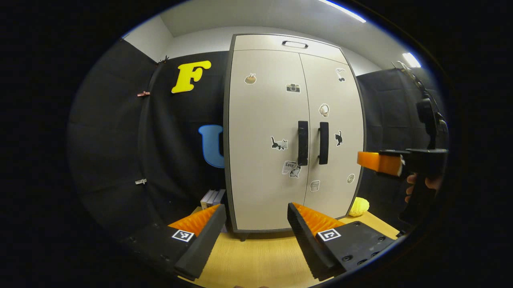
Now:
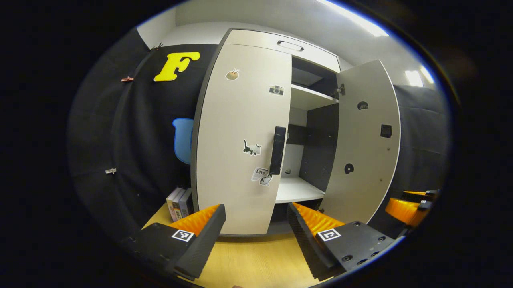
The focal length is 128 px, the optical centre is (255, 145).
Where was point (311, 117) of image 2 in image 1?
hidden
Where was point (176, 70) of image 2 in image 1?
[191, 80]
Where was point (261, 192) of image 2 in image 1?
[292, 184]
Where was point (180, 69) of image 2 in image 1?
[195, 79]
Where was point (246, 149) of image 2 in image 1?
[274, 144]
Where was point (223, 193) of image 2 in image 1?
[255, 189]
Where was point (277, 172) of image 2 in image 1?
[305, 163]
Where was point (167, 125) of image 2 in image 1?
[194, 133]
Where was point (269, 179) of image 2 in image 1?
[298, 171]
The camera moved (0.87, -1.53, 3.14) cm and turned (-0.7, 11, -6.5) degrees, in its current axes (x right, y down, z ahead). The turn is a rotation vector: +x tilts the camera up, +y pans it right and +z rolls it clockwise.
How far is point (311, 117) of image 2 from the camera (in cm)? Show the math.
Match in image 1: hidden, so can't triangulate
Depth by eye: about 65.3 cm
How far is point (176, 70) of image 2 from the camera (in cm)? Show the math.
Match in image 1: (191, 80)
Lens distortion: too large to triangulate
Depth by eye: about 58.2 cm
